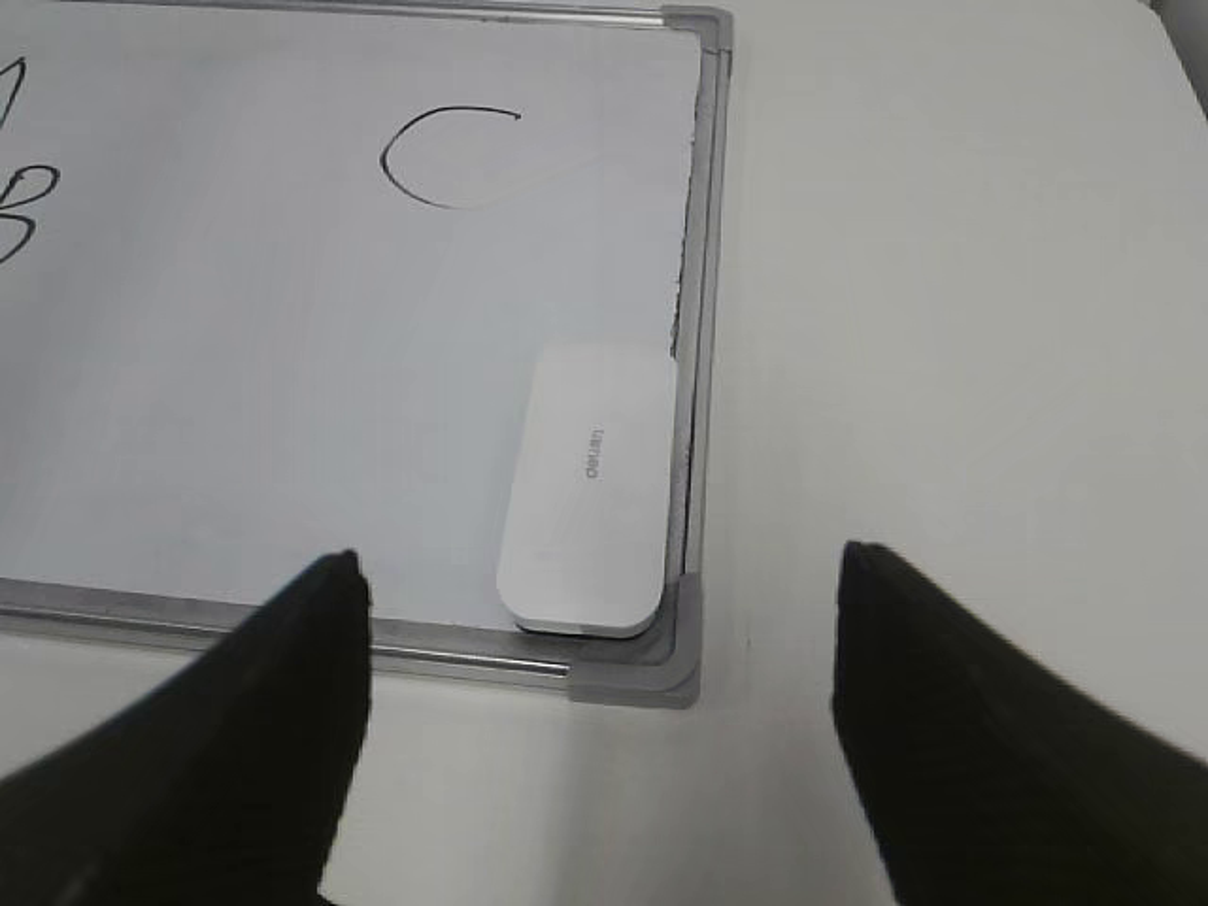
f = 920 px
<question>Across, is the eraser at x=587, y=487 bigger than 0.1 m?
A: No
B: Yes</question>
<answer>A</answer>
